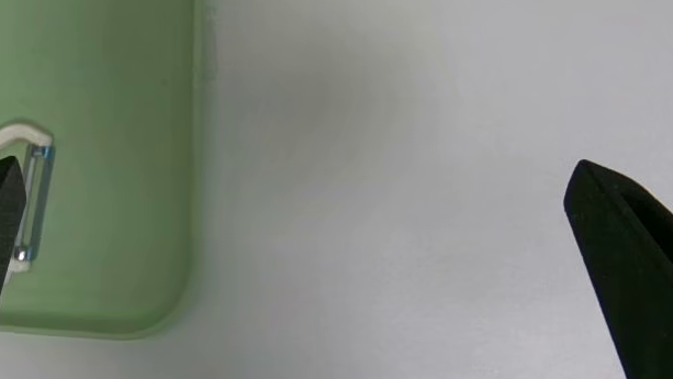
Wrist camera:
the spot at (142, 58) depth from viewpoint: 302 mm
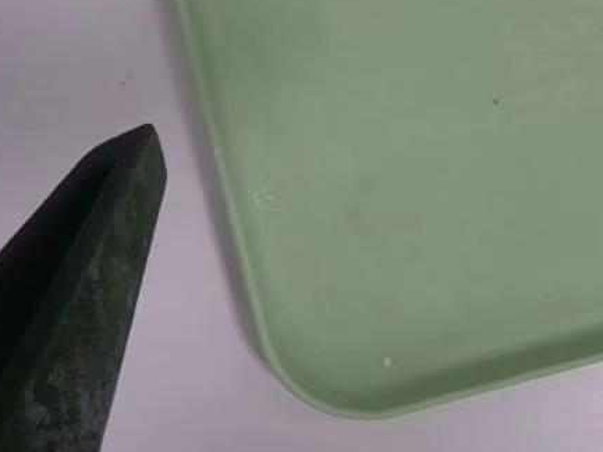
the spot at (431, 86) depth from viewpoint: 279 mm
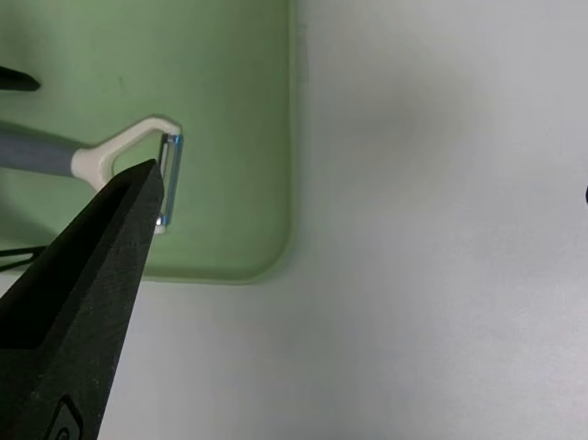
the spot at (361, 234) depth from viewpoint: 299 mm
